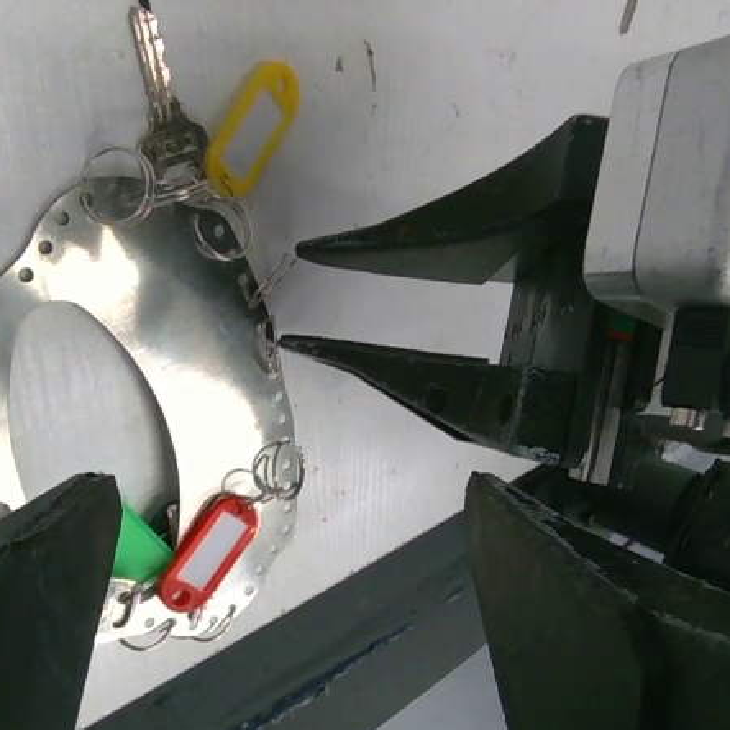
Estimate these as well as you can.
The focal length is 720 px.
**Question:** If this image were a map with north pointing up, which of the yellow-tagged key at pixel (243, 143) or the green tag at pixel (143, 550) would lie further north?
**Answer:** the yellow-tagged key

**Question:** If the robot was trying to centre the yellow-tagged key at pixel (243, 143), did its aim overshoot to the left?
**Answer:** no

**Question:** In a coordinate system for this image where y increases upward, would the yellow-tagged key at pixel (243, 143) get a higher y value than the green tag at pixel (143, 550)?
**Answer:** yes

